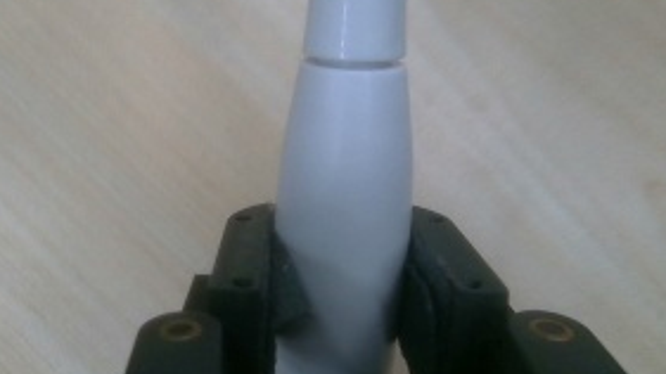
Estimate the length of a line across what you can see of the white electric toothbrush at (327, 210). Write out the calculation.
True size: about 2.2 cm
Opposite edges: (278, 210), (411, 210)
Size in pixels = 411 - 278 = 133 px
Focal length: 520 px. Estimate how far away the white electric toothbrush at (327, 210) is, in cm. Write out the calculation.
Distance = focal length * true size / size in pixels = 520 * 2.2 / 133 = 8.6 cm
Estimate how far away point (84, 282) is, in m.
0.16
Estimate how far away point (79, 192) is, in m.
0.16
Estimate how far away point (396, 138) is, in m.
0.08
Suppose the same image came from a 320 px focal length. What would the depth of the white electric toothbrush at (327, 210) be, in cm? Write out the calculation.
Distance = focal length * true size / size in pixels = 320 * 2.2 / 133 = 5.3 cm
